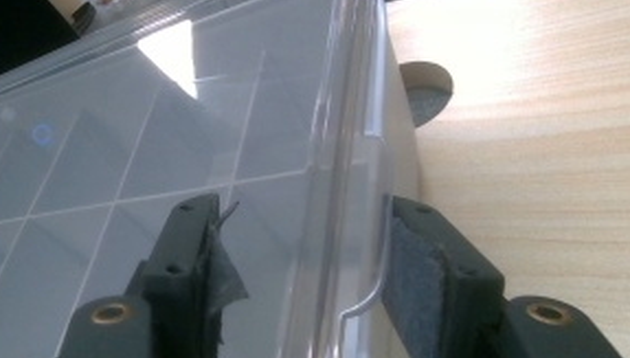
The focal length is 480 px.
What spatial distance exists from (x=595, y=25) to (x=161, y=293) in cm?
23.2

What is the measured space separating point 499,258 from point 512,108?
0.072 meters

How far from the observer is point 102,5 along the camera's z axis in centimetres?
199.6

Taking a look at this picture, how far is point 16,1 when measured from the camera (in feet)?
3.134

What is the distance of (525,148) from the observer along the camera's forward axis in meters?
0.211

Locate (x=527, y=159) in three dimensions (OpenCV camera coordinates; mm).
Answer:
(86, -8, 208)

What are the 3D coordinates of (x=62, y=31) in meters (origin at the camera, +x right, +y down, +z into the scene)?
(-0.575, -0.337, 1.038)

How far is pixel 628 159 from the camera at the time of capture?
0.192 m

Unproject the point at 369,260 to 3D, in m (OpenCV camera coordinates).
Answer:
(0.013, 0.020, 0.117)

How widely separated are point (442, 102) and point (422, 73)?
0.83 inches

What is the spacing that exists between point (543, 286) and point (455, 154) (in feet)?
0.225

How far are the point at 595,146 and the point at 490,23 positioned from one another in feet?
0.296

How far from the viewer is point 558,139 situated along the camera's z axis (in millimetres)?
207

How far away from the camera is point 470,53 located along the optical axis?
0.251 meters

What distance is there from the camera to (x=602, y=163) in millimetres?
195

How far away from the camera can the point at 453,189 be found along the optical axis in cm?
21.4

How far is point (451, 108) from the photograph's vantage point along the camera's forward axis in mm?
238

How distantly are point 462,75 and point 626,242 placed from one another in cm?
10.7
